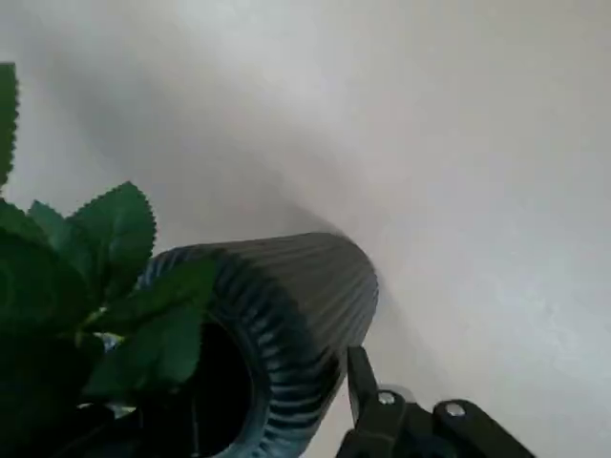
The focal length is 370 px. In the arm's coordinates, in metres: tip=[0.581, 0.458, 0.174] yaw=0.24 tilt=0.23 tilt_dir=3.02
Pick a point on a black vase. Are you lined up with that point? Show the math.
Black vase: pixel (296, 300)
Going straight down, the gripper lands at: (286, 359)
Error right in the image: about 0.007 m
Error up in the image: about 0.028 m
Image right, in the arm's axes = (cos(yaw), sin(yaw)) = (cos(0.24), sin(0.24)) = (0.971, 0.238)
Image up, in the arm's axes = (-sin(yaw), cos(yaw)) = (-0.238, 0.971)
Move = error right * image right + error up * image up = 0.007 * (0.971, 0.238) + 0.028 * (-0.238, 0.971) = (0.000, 0.029) m
New position = tip + move = (0.581, 0.458) + (0.000, 0.029) = (0.581, 0.487) m
Distance to move = sqrt(0.000^2 + 0.029^2) = 0.029 m
Lined up (within 0.02 m)? 0.029 >= 0.02, so no
